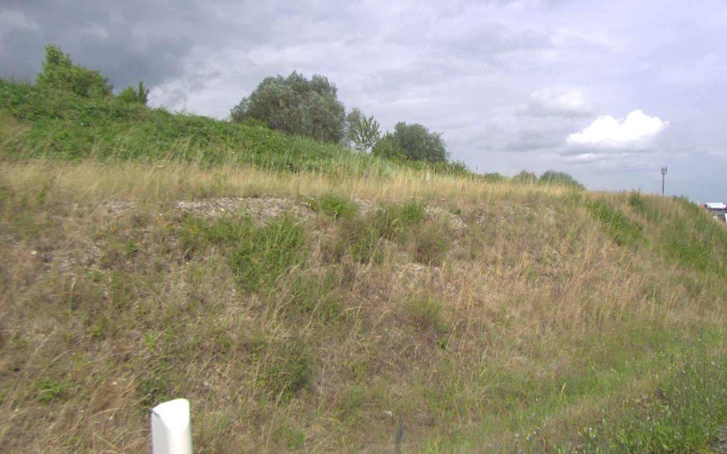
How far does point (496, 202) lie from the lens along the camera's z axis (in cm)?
1174

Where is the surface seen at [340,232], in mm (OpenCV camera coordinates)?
(-336, 84, 7861)

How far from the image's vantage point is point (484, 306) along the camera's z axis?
773cm

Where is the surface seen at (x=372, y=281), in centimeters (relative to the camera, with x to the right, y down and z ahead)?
(14, 73, 724)

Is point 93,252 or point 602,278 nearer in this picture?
point 93,252

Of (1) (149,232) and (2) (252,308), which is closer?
(2) (252,308)

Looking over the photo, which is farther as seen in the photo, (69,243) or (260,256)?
(260,256)

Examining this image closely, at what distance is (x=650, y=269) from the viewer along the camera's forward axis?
12259 mm

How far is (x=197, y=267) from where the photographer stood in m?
6.11

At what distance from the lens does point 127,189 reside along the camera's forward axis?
7.49 meters

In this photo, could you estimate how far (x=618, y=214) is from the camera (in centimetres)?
1636

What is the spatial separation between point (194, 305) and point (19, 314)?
58.9 inches

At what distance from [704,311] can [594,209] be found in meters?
5.04

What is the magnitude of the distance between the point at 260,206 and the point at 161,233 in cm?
170

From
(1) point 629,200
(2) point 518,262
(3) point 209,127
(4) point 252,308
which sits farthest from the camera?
(3) point 209,127

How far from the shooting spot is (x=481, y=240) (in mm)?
9702

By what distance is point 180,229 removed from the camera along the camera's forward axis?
256 inches

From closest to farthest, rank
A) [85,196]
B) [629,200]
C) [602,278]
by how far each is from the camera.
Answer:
[85,196] → [602,278] → [629,200]

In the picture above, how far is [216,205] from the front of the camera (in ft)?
24.6

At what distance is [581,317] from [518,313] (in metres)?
1.43

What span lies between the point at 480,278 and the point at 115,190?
5.50m

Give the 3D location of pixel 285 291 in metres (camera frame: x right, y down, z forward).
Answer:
(-0.91, 0.74, 6.27)

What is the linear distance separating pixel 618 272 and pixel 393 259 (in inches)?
244
